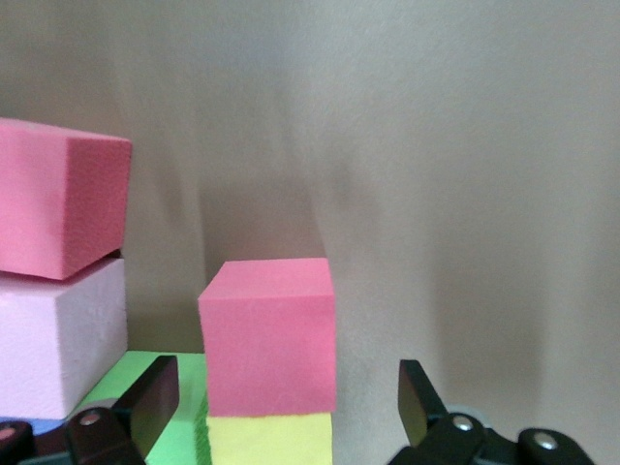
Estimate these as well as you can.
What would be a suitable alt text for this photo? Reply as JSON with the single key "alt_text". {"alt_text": "Colourful foam-like blocks stacked on a plain grey surface, with two black gripper fingers at the bottom edge"}
Checking: how far is the red block at 270,333 from my camera right now? Around 16.6 cm
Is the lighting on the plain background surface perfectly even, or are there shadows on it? The lighting is uneven, with soft shadows visible on the background surface.
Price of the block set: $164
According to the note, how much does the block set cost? The block set costs $164.
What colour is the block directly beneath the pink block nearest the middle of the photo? Pale yellow
Would the tool's pointing direction hit within 5.1 cm of the red block at 270,333? (yes/no) Yes
